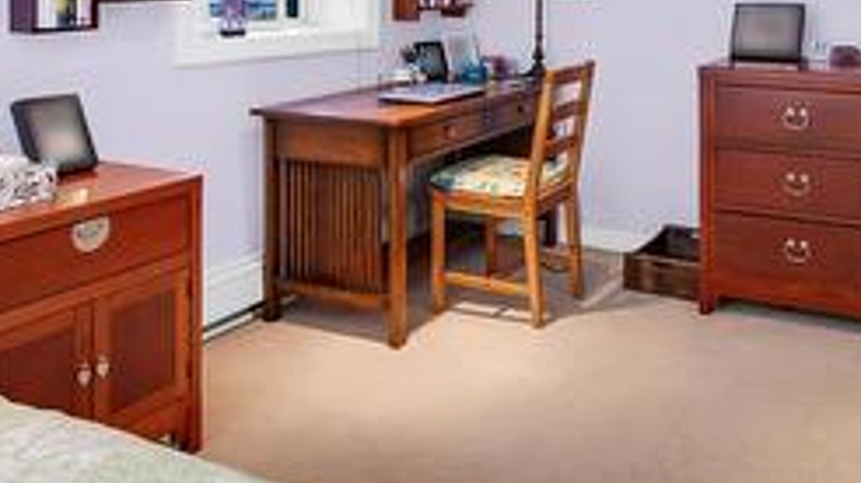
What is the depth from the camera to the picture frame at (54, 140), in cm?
295.9
